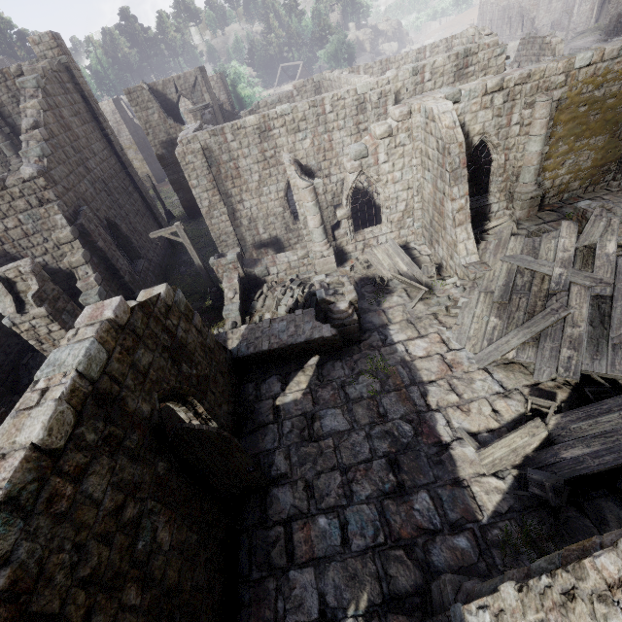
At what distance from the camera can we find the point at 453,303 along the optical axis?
11.8 m

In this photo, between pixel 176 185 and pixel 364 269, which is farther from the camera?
pixel 176 185

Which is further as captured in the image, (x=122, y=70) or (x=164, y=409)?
(x=122, y=70)

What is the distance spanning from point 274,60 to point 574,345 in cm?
9165

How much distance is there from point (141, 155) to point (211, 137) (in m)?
36.7

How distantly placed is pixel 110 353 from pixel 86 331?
0.52m

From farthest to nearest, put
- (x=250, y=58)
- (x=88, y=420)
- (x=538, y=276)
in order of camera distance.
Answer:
1. (x=250, y=58)
2. (x=538, y=276)
3. (x=88, y=420)

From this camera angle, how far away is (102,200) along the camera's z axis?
657 inches

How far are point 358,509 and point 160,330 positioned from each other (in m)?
6.38

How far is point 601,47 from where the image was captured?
11.8 m

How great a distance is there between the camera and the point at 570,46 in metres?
50.1

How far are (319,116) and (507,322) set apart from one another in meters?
12.7

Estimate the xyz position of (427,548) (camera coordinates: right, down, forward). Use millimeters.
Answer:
(2518, 5151, 6742)

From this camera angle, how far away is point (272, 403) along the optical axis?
416 inches

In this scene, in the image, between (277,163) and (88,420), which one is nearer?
(88,420)

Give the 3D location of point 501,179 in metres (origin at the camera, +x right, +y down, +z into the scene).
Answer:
(8.92, -6.15, 14.52)

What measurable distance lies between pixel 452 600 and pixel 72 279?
18.4 metres

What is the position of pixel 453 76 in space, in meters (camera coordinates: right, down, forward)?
(6.98, -11.50, 15.24)

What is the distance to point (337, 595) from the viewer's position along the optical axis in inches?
257

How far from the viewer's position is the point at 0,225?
13.2m

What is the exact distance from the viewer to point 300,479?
8.48 metres

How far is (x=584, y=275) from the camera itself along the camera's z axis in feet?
31.5

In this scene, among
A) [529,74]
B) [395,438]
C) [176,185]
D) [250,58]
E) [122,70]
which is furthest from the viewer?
[250,58]
